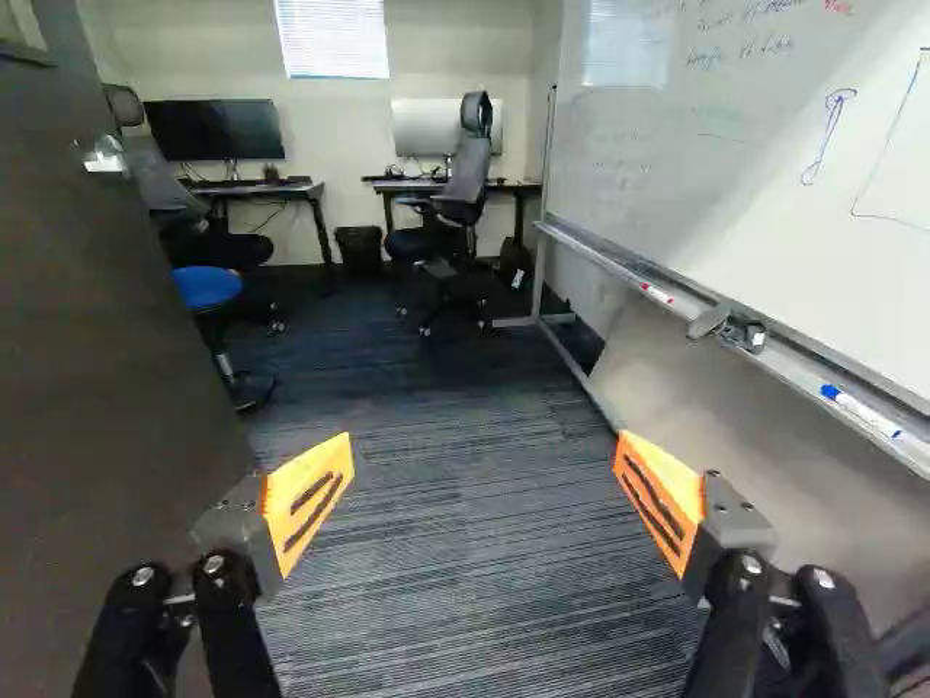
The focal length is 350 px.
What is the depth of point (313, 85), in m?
2.42
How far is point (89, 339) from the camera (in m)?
0.52
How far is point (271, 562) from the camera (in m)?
0.12
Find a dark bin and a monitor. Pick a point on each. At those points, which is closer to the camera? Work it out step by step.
Dark bin: pixel (359, 243), depth: about 283.3 cm
Monitor: pixel (192, 130), depth: about 229.0 cm
Comparison: 229.0 < 283.3
Answer: monitor
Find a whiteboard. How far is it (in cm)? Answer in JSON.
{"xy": [724, 130], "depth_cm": 75.3}
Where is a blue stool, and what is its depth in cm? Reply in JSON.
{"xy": [208, 287], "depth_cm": 126.1}
